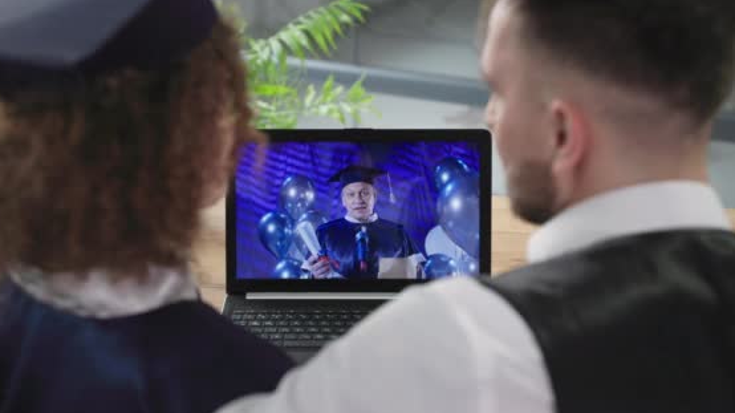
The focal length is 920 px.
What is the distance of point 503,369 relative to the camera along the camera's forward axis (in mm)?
751

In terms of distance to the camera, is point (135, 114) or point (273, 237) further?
point (273, 237)

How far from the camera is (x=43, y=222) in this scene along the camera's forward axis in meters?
0.82

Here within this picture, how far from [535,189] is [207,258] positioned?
0.89 m

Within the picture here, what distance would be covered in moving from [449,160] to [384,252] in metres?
0.19

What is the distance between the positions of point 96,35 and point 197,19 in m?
0.11

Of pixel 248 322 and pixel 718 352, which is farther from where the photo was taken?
pixel 248 322

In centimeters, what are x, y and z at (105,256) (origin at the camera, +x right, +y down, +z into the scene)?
(-24, 5, 84)

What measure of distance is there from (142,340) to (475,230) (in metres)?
0.79

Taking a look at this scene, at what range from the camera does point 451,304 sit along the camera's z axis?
2.56 ft

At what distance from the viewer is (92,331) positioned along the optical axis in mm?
863

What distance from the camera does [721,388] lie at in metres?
0.78

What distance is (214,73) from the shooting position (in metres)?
0.86

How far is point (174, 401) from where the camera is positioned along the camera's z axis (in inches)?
34.2

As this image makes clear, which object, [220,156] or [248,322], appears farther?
[248,322]

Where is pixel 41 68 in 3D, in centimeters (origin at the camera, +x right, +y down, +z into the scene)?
(-27, -12, 77)

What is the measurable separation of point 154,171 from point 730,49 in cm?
56

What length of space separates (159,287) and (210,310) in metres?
0.07

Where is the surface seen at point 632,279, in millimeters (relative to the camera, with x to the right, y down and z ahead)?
(230, 64, 805)

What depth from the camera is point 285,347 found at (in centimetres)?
142

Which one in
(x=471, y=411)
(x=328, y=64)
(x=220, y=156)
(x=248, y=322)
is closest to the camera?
(x=471, y=411)

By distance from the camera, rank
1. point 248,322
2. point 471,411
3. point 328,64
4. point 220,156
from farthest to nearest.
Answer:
point 328,64 → point 248,322 → point 220,156 → point 471,411

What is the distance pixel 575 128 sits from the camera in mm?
893
